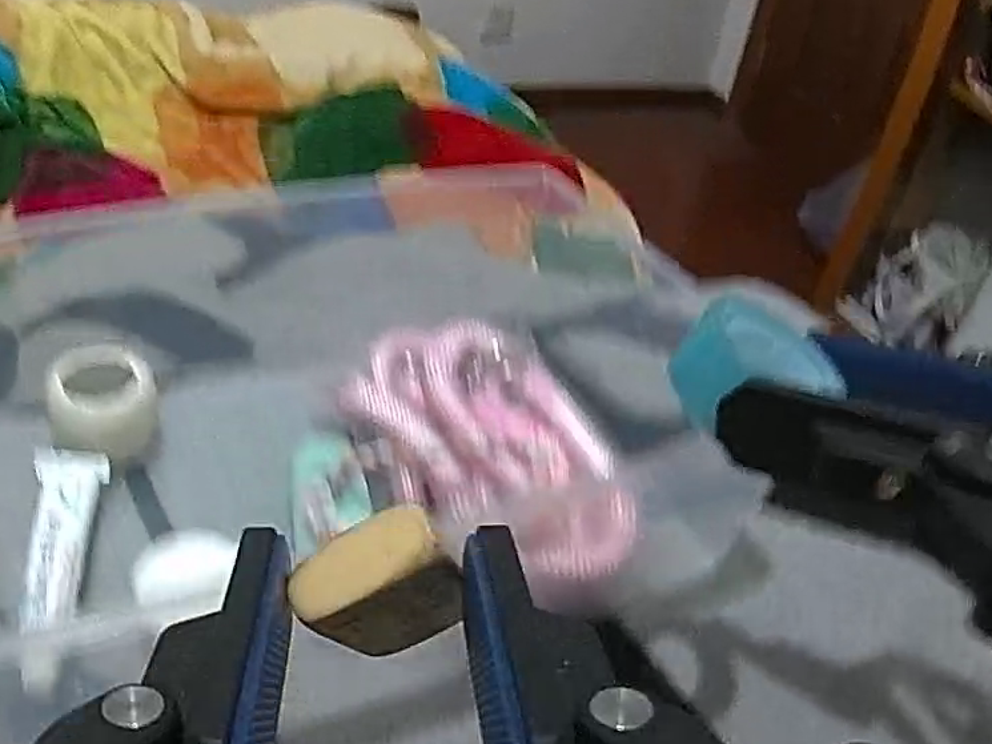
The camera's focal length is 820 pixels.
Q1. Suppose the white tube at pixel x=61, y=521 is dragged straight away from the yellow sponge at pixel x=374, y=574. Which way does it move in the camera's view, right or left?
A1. Left.

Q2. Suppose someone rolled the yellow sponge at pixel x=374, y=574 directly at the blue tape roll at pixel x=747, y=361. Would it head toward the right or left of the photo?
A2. Right.

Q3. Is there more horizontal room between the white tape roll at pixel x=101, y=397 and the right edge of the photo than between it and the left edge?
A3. Yes.

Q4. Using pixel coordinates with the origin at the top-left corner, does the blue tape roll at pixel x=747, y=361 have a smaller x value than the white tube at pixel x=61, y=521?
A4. No.

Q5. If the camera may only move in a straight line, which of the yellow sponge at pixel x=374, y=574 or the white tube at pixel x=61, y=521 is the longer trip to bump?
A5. The white tube.

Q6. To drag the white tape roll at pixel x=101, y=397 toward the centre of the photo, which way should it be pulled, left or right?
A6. Right.

